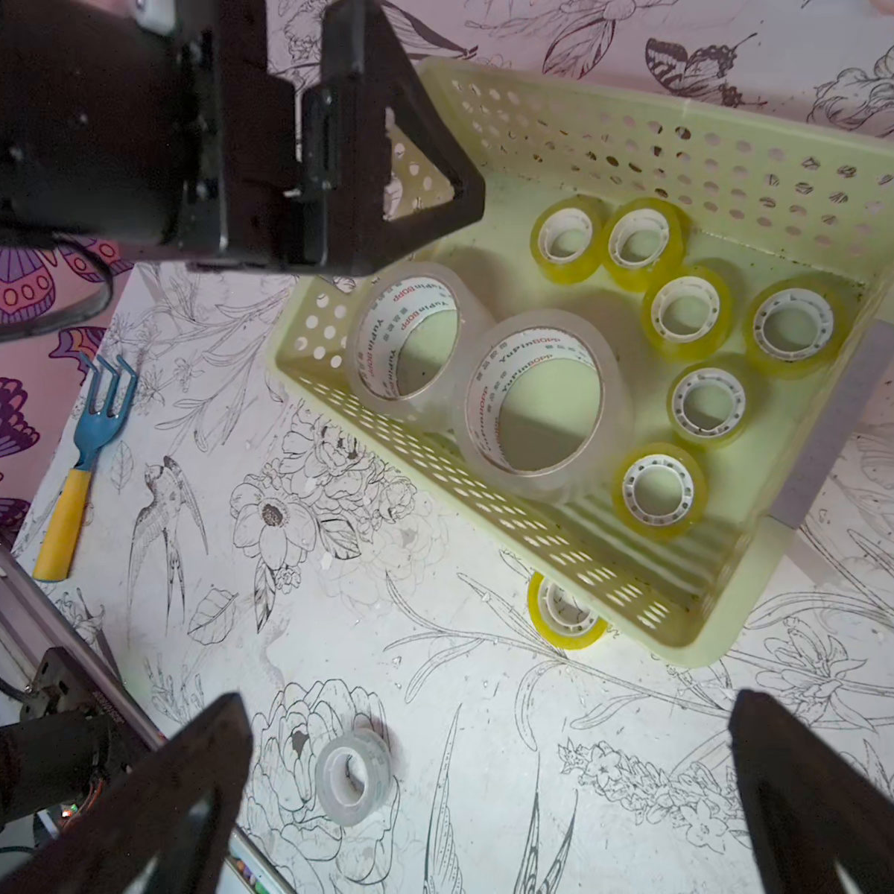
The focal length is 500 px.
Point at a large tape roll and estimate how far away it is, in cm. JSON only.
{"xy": [418, 290], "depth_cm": 34.6}
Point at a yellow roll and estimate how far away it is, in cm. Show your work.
Position in the image: (572, 218)
Opposite edges: (530, 239), (605, 241)
Apparent size = sqrt((605 - 530)^2 + (241 - 239)^2) = 75 px
True size: about 4.8 cm
Depth = focal length * true size / apparent size = 500 * 4.8 / 75 = 32.0 cm
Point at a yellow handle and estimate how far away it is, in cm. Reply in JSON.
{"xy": [60, 541], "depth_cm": 48.1}
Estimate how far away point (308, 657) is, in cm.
36.0
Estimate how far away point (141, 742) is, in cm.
40.2
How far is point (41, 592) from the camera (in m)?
0.501
